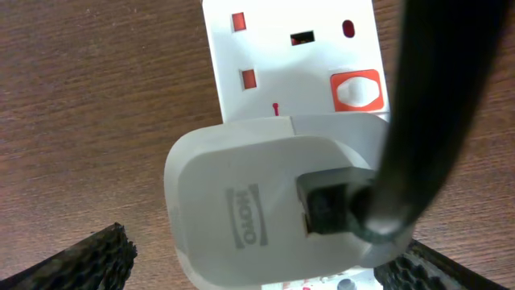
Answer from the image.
**does the rounded orange-red rocker switch @ [355, 91] fall within 51 millimetres of gripper tips
Answer yes or no.**
no

**what move, relative to the hand itself, reaches the white rounded-square adapter @ [241, 177]**
The fingertips need to go 4 millimetres to the left, 32 millimetres up and 10 millimetres back.

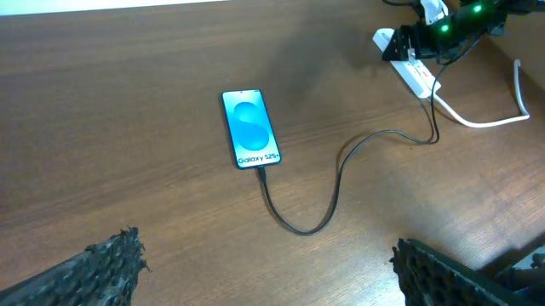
**does the phone @ [249, 127] fall within 290 millimetres of gripper tips
Answer yes or no.**
no

